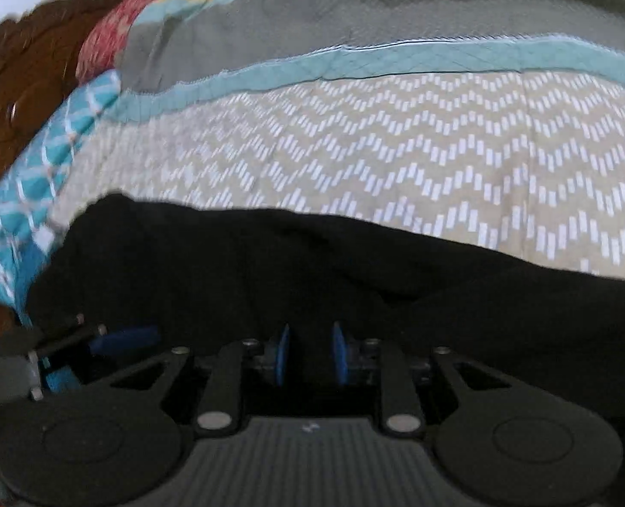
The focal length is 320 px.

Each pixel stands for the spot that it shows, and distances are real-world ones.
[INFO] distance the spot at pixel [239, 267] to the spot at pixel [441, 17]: 44.8 centimeters.
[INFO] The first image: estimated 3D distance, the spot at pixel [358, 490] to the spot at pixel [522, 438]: 3.3 centimeters.
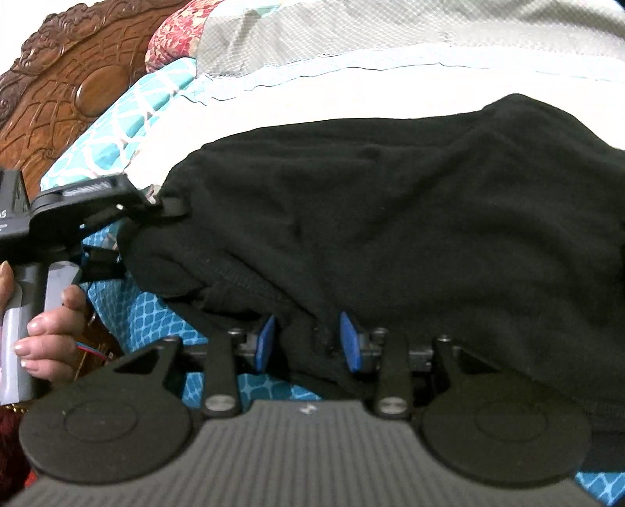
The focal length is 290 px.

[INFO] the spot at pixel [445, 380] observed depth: 6.6 centimeters.
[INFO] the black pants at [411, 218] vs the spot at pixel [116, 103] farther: The spot at pixel [116, 103].
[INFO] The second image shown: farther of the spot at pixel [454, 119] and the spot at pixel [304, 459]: The spot at pixel [454, 119].
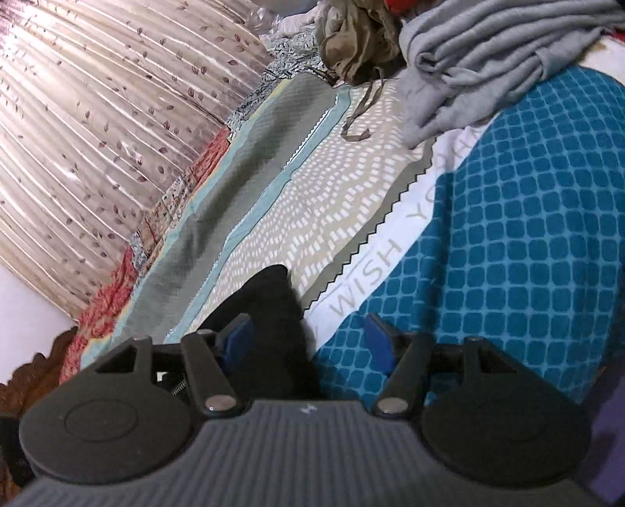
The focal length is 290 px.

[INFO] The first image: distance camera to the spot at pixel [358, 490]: 3.9 centimeters.
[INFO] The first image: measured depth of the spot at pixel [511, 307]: 11.2 centimeters.
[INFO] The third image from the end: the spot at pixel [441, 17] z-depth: 34.0 centimeters.
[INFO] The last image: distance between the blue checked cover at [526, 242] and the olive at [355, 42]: 35.1 centimeters.
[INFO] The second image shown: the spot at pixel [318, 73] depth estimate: 41.3 centimeters.
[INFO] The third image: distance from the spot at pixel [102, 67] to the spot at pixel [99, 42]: 15.8 centimeters.
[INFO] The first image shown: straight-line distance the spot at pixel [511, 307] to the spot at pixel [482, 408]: 7.3 centimeters.
